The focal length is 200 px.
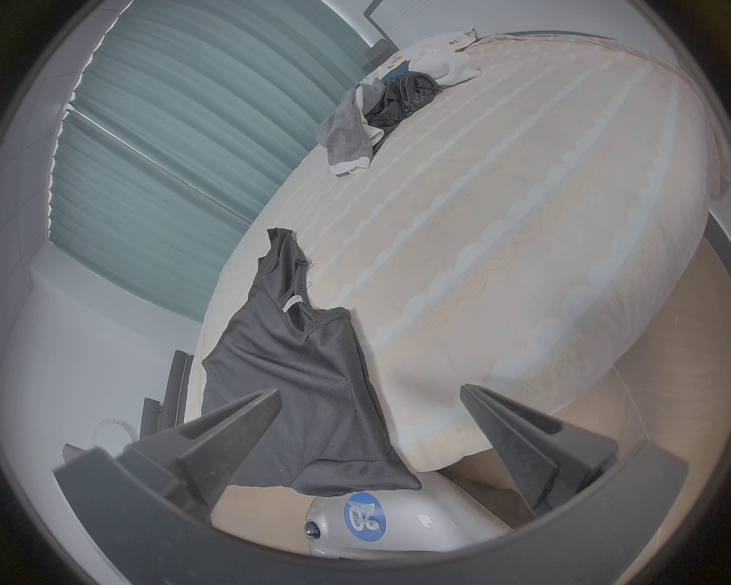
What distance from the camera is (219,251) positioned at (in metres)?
1.658

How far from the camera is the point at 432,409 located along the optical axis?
0.116 m

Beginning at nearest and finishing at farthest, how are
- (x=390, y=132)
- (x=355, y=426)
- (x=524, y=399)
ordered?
(x=524, y=399) < (x=355, y=426) < (x=390, y=132)

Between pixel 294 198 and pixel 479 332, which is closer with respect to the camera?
pixel 479 332

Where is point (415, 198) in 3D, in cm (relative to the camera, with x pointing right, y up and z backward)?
(5.8, 10.8, -21.2)

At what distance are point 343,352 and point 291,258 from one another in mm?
262

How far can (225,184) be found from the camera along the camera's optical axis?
49.99 inches

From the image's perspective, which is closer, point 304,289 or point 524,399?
point 524,399

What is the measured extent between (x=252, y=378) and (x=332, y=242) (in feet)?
0.862

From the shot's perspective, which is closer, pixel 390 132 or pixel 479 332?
pixel 479 332

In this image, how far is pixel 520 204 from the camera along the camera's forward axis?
0.408 feet

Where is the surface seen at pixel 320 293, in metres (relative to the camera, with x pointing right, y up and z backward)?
(-0.061, -0.001, -0.259)

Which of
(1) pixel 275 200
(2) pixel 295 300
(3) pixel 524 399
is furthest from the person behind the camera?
(1) pixel 275 200

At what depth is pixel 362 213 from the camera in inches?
10.80

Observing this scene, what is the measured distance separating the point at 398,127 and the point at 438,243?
14.35 inches

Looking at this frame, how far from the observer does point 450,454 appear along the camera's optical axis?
9.9 cm

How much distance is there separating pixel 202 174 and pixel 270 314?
170.6 cm

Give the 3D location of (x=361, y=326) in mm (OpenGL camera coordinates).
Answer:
(-3, -32, -186)

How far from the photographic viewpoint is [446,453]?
0.332 ft

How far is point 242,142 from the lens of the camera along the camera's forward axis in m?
1.107

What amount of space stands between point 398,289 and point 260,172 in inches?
67.73

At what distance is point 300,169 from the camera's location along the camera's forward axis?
0.932 meters

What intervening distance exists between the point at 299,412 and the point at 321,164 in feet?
2.392
